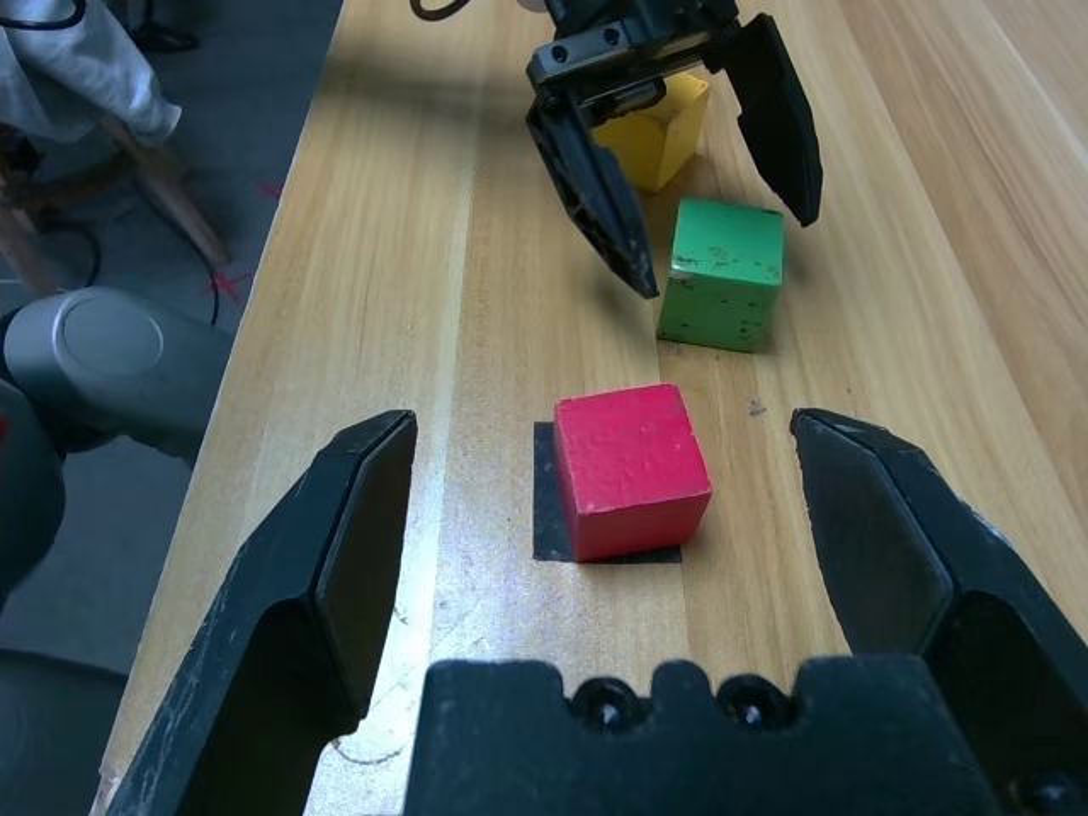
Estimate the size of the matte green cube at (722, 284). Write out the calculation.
True span: about 5.4 cm
Edge pixels: (712, 345), (737, 206)
Span in the image = sqrt((737 - 712)^2 + (345 - 206)^2) = 141 px
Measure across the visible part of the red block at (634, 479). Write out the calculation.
True span: about 5.2 cm
Edge pixels: (619, 392), (647, 549)
Span in the image = sqrt((647 - 619)^2 + (549 - 392)^2) = 159 px
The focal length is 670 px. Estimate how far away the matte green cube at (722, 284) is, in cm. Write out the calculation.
Distance from the camera = focal length * true span / span in the image = 670 * 5.4 / 141 = 25.7 cm
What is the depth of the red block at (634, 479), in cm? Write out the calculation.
Distance from the camera = focal length * true span / span in the image = 670 * 5.2 / 159 = 21.9 cm
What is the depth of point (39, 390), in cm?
41.0
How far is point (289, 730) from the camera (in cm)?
8.0
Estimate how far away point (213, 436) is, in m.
0.25
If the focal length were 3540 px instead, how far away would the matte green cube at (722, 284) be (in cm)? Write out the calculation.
Distance from the camera = focal length * true span / span in the image = 3540 * 5.4 / 141 = 135.6 cm
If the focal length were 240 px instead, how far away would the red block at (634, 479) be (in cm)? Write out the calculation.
Distance from the camera = focal length * true span / span in the image = 240 * 5.2 / 159 = 7.8 cm
